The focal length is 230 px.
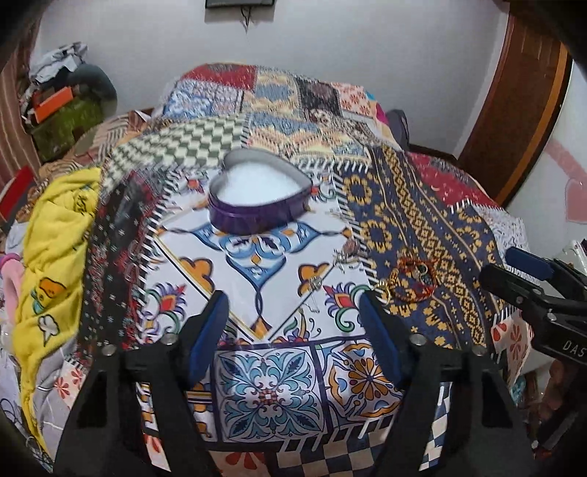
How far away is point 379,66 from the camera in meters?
1.14

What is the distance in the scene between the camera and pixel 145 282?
15.3 cm

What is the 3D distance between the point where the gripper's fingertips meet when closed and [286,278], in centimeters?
4.6

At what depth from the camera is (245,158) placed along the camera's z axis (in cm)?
24.2

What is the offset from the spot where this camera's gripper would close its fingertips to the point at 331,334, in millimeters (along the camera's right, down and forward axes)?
(27, 35, 19)

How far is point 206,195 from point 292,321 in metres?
0.16

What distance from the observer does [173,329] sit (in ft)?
0.43

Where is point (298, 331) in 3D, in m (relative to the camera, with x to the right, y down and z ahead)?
(0.003, 0.066, 0.146)

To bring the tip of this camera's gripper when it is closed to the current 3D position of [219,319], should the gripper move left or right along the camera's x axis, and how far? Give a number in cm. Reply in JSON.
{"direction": "left", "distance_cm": 3.6}

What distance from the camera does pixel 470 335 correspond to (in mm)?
147

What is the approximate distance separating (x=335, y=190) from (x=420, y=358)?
22.5 cm

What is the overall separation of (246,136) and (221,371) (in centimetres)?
27.8

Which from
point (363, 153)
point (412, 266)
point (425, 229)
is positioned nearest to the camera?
point (412, 266)

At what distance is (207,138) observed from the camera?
0.905 ft

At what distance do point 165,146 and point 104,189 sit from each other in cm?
12.4

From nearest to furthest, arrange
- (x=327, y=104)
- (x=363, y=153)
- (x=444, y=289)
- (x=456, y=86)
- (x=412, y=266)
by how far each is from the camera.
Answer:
1. (x=444, y=289)
2. (x=412, y=266)
3. (x=363, y=153)
4. (x=327, y=104)
5. (x=456, y=86)

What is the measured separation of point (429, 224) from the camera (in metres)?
0.25

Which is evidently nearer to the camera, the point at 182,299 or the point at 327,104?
the point at 182,299

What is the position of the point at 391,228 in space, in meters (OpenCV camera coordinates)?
(0.111, -0.010, 0.242)

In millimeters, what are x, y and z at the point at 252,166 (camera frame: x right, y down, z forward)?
(-47, -79, 241)

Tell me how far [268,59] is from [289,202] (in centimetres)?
140.1

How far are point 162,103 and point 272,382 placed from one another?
66.2 cm

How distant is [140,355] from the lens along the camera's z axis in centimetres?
6.1

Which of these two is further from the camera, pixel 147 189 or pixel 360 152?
pixel 360 152

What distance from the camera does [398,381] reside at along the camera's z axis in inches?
2.39

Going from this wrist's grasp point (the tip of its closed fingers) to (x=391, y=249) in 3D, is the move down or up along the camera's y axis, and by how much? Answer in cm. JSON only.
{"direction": "up", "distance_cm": 2.1}

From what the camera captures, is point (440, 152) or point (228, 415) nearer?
point (228, 415)
